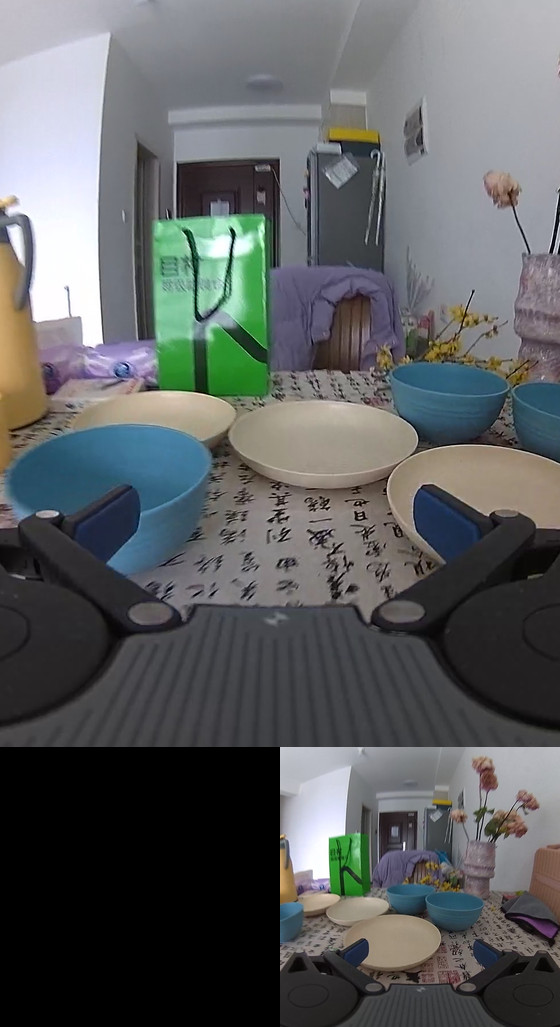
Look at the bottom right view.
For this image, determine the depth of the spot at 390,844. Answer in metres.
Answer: The spot at 390,844 sits about 5.05 m away.
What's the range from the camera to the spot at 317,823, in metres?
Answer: Approximately 2.61 m.
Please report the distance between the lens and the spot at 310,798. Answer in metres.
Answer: Around 2.47 m.
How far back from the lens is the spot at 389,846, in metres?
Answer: Somewhere near 5.06 m.
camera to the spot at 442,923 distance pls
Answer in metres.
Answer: 0.36 m from the camera.
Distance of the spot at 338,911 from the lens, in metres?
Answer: Looks like 0.48 m.
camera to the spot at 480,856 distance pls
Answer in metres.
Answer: Close to 0.61 m.
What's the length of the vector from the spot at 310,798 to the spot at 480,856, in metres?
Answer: It's about 3.69 m.
